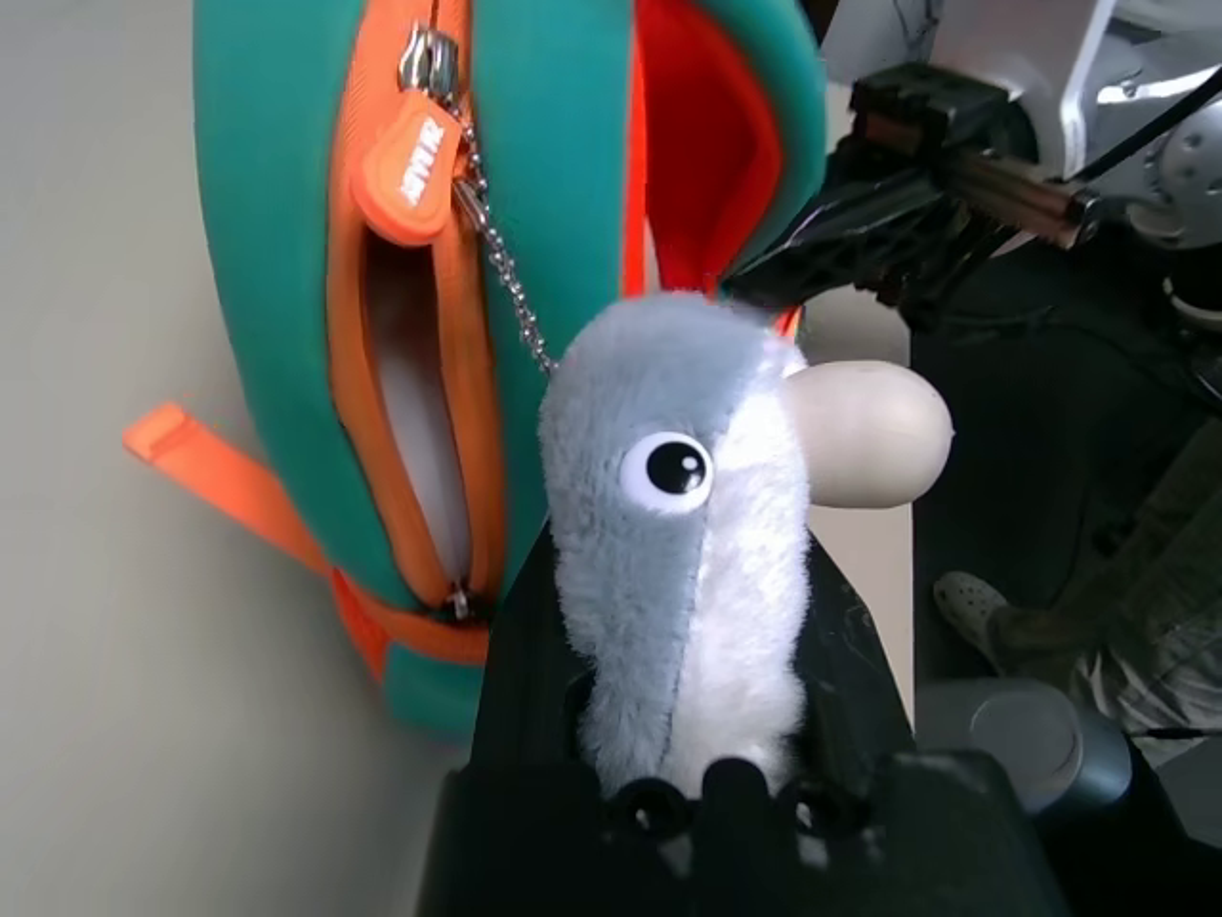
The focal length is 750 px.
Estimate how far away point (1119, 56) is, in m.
0.250
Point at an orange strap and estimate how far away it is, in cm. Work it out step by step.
Position in the image: (167, 438)
Edge pixels: (222, 509), (254, 461)
Size in the image = √((254 - 222)² + (509 - 461)²) = 58 px
Real size ≈ 2.4 cm
Depth = focal length · real size / size in the image = 750 · 2.4 / 58 = 31.0 cm
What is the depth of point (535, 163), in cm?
11.5
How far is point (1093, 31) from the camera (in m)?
0.204
